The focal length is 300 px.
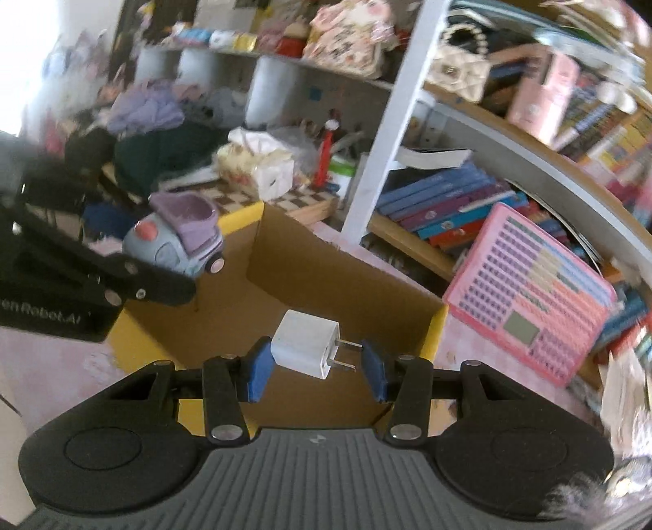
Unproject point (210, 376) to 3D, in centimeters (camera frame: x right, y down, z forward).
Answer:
(-3.0, 3.0, 8.1)

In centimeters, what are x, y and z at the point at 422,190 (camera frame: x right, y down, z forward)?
(21.3, -16.1, 56.5)

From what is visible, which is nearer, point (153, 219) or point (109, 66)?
point (153, 219)

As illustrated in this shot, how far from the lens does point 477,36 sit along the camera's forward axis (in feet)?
1.143

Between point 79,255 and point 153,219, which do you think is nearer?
point 79,255

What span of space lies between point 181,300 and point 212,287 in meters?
0.194

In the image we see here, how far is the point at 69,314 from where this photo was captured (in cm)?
7.0

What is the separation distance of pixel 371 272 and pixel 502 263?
302 millimetres

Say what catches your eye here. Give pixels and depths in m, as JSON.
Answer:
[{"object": "white plug charger", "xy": [306, 349], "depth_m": 0.133}]

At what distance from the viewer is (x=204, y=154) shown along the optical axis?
0.539 m

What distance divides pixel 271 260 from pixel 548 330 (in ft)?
1.578

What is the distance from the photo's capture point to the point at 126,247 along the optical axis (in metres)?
0.138

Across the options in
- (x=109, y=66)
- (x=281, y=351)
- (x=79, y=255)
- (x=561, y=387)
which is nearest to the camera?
(x=79, y=255)

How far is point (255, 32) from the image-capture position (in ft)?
2.604

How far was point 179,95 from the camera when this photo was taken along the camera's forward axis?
0.613m

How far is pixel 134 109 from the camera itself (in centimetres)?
53.5

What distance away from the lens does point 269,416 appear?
0.262 meters

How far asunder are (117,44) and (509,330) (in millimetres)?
2656
